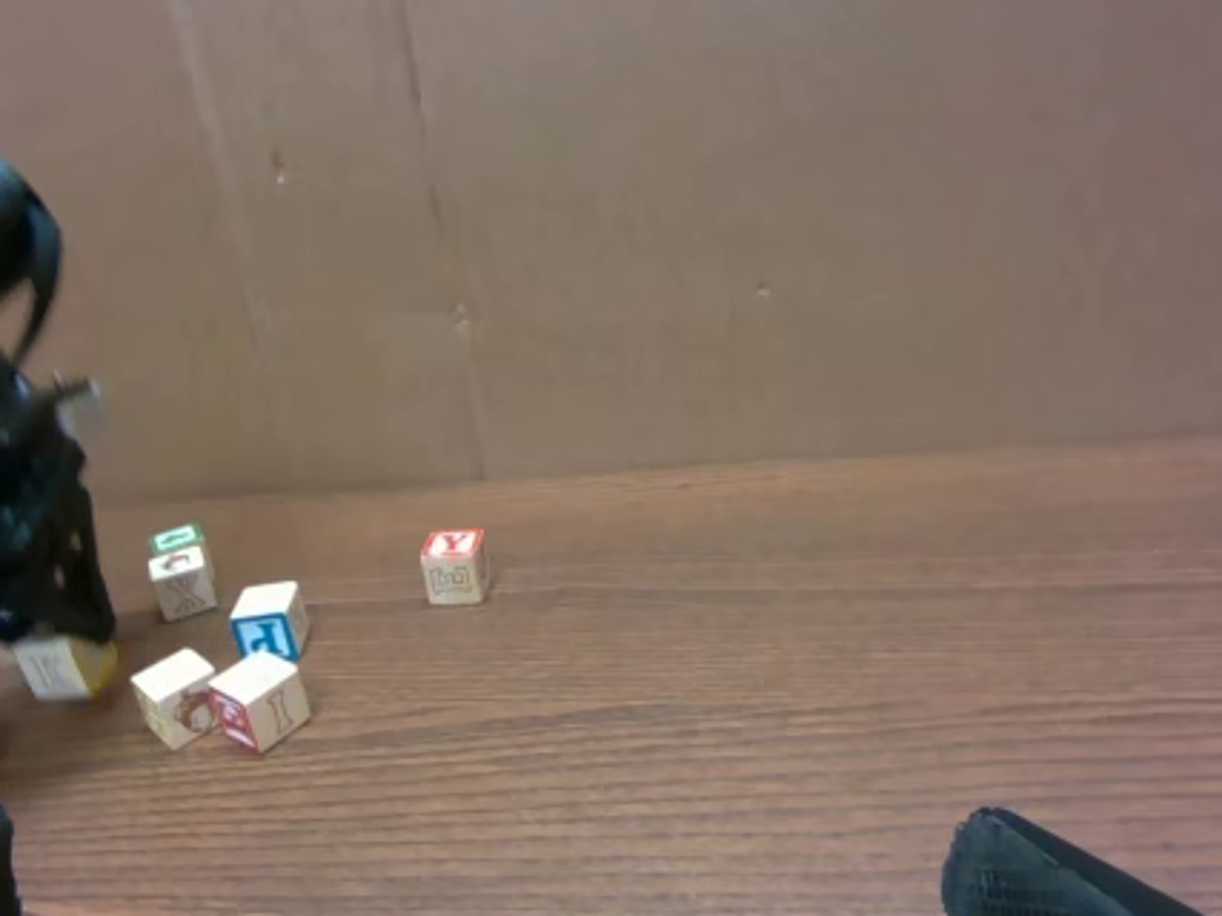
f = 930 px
<question>What width must the gripper clear to close on the small white letter cube at x=173, y=685 (centimetres)? Answer in JSON.</question>
<answer>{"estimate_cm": 3.2}</answer>
